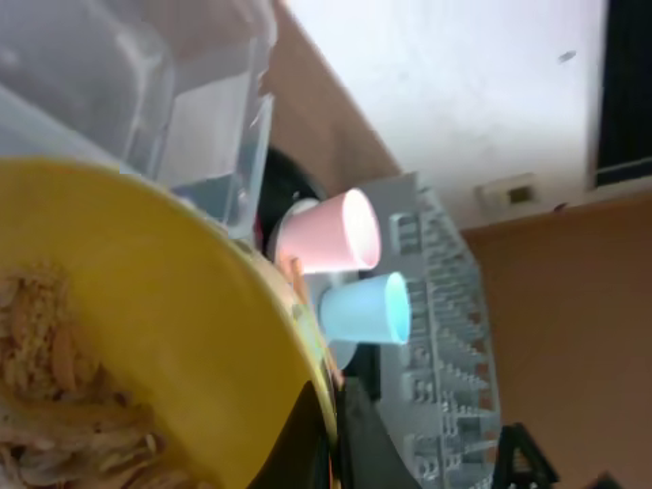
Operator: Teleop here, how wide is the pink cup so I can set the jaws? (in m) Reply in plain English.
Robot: I'd put it at 0.07 meters.
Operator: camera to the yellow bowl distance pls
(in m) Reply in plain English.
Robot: Looks like 0.12 meters.
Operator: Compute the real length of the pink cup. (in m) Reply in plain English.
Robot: Around 0.10 meters, longest side.
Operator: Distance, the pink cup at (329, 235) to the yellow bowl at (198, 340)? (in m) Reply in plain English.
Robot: They're about 0.28 meters apart.
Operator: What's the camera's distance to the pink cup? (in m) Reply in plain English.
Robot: About 0.40 meters.
